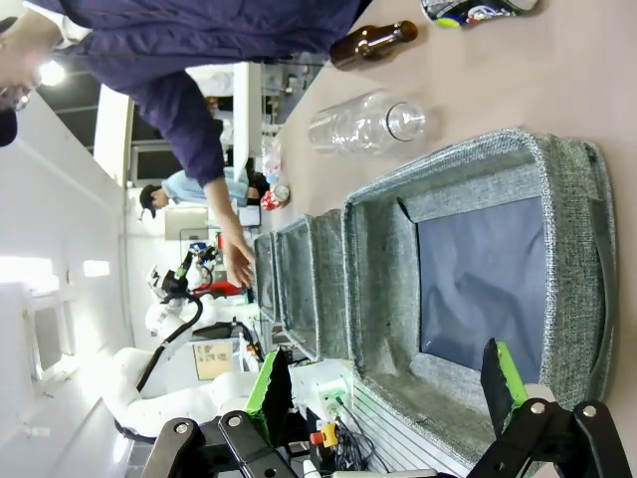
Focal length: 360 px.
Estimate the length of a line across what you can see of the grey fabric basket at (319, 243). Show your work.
Physical size ≈ 22.1 cm
Opposite edges: (306, 216), (315, 360)
Apparent size = sqrt((315 - 306)^2 + (360 - 216)^2) = 144 px
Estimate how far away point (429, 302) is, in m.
0.388
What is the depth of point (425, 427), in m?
0.269
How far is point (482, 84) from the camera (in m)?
0.284
